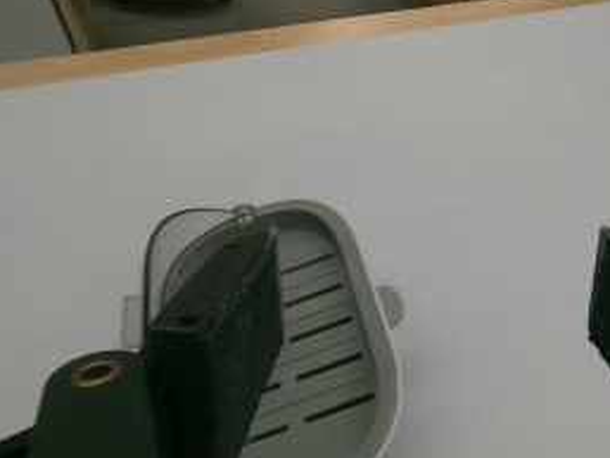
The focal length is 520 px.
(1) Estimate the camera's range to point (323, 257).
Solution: 0.221m.
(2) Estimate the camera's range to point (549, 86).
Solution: 0.382m.
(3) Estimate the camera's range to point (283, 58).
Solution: 0.418m.
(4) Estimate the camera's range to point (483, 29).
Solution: 0.447m.
